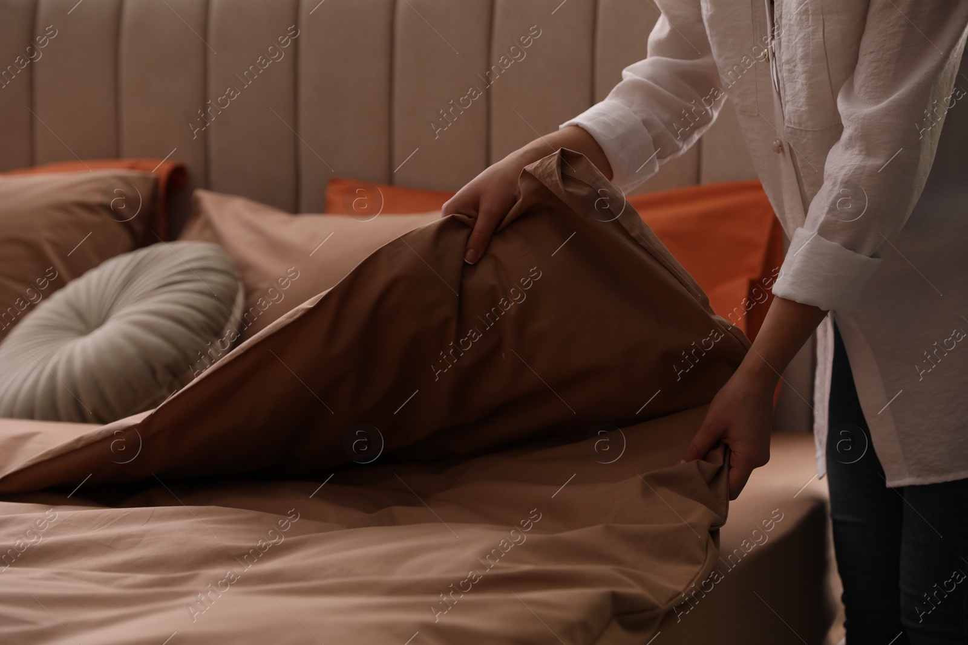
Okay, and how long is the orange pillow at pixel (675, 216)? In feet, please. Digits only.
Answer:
2.1
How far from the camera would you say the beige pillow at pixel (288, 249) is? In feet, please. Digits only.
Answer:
5.8
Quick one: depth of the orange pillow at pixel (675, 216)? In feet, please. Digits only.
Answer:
5.6
